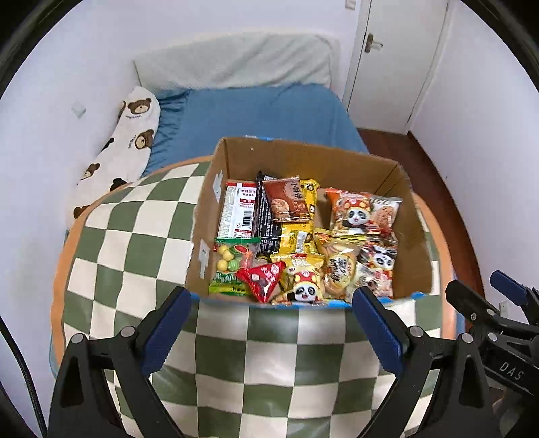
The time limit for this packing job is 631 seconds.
Grasp planning: width of the object seen at (x=286, y=199), in metres? Round it. Digits only.

0.06

Which is the closer of the two, the object seen at (x=286, y=199) or the yellow panda packet seen at (x=303, y=280)?

yellow panda packet

Find the depth of the open cardboard box seen at (x=397, y=242). Answer in metres. Round it. Digits only.

0.33

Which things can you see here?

Cardboard box, snack packets, checkered table, bed, pillow, door, black gripper

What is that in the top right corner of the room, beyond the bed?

A white door

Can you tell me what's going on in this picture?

An open cardboard box full of colourful snack packets sits on a checkered table, with black gripper fingers reaching in from the bottom and a bed behind.

closer to camera: the white-and-red packet seen at (x=237, y=210) or the red triangular packet seen at (x=264, y=278)?

red triangular packet

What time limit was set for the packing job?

631 seconds

